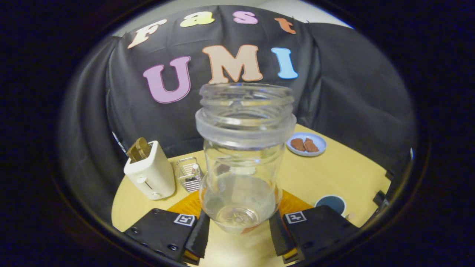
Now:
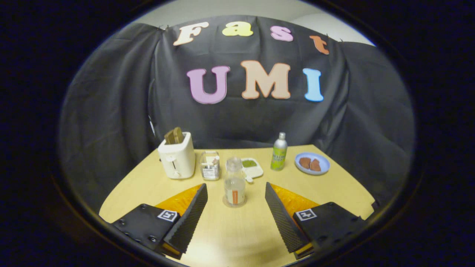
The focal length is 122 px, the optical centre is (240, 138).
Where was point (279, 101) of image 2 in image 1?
[251, 85]
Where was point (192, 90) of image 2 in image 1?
[152, 91]
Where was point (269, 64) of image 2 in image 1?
[234, 47]
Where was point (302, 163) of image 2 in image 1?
[295, 146]
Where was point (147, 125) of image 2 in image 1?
[113, 143]
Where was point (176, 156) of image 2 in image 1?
[146, 174]
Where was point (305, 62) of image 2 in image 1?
[273, 42]
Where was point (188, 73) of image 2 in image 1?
[145, 73]
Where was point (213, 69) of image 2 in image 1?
[171, 63]
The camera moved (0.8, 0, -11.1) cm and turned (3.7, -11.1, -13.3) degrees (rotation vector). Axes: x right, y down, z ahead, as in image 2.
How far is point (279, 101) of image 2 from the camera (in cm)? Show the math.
Match in image 1: (251, 85)
Lens distortion: too large to triangulate
Depth ≈ 77.1 cm
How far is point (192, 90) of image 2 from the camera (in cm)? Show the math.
Match in image 1: (152, 91)
Lens distortion: too large to triangulate
Depth ≈ 71.6 cm
